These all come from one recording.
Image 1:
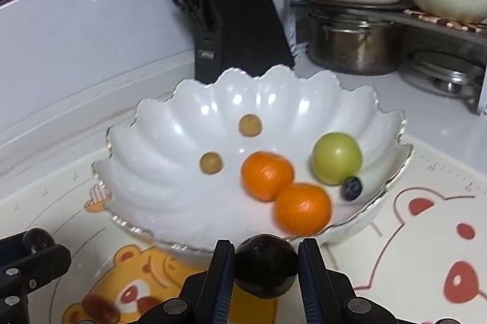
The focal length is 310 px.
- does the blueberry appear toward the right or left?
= right
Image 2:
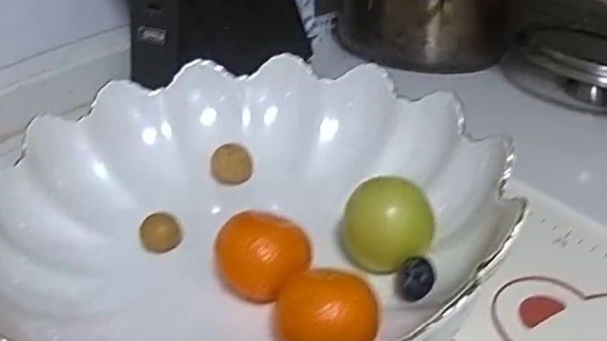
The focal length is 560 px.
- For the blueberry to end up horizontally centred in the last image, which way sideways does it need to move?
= left
